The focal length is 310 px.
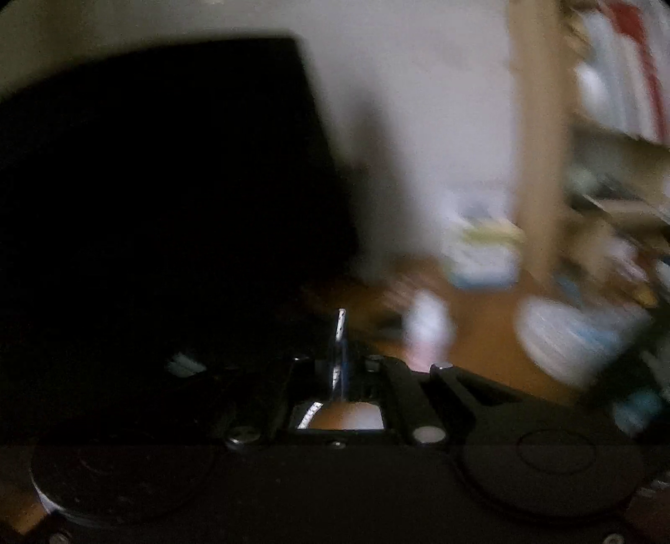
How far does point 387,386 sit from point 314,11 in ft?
1.974

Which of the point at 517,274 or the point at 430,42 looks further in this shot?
the point at 517,274

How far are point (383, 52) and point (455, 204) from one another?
30.4cm

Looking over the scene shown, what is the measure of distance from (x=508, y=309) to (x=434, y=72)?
428 mm

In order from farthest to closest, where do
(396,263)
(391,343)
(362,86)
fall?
(396,263) → (362,86) → (391,343)

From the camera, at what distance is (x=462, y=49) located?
42.5 centimetres

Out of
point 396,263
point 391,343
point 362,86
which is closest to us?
point 391,343

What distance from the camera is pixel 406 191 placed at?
569 millimetres

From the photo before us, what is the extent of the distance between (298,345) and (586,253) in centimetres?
57.7

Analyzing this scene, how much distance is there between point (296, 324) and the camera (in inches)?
18.16

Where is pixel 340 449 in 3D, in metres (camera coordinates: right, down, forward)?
(0.001, 0.036, 0.056)

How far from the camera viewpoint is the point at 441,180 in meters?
0.551

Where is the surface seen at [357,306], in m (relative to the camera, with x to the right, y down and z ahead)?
(0.035, 0.058, 0.516)

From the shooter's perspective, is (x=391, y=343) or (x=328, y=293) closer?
(x=391, y=343)

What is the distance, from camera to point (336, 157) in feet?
1.216

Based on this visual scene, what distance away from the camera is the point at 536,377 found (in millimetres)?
325

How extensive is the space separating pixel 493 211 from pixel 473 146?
12.8cm

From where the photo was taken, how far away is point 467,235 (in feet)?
1.466

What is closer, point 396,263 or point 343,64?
point 343,64

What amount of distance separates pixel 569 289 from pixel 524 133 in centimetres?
29.3

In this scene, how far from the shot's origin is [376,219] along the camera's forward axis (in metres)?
0.507

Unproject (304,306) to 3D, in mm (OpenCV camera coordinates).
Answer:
(-48, 55, 473)

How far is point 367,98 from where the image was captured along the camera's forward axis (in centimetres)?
49.2
